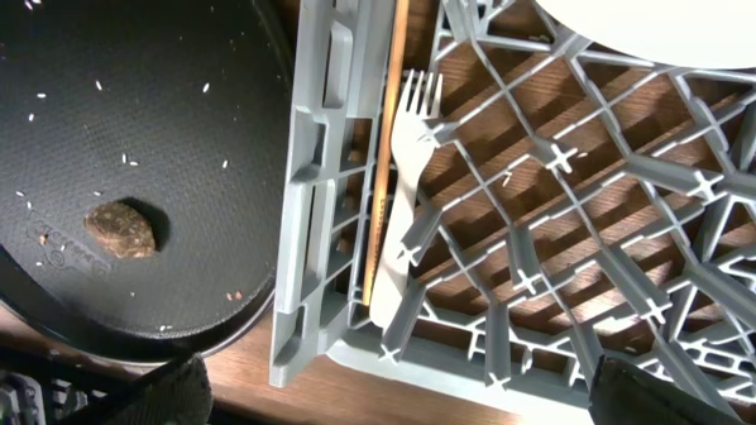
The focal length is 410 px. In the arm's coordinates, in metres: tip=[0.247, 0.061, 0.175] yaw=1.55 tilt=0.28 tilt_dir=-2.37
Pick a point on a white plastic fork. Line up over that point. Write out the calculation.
White plastic fork: at (411, 177)
Going straight down, the gripper lands at: (458, 215)
Gap right in the picture ≈ -0.026 m
Gap up in the picture ≈ 0.027 m
Picture right, in the arm's axes = (cos(yaw), sin(yaw)) = (cos(1.55), sin(1.55)) = (0.021, 1.000)
Picture up, in the arm's axes = (-sin(yaw), cos(yaw)) = (-1.000, 0.021)
Move = gap right · picture right + gap up · picture up = -0.026 · (0.021, 1.000) + 0.027 · (-1.000, 0.021) = (-0.028, -0.025) m
Goal = tip + move = (0.247, 0.061) + (-0.028, -0.025) = (0.219, 0.036) m
Distance to move = √((-0.028)² + (-0.025)²) = 0.038 m
Lined up to begin with (within 0.02 m)? 0.038 ≥ 0.02, so no
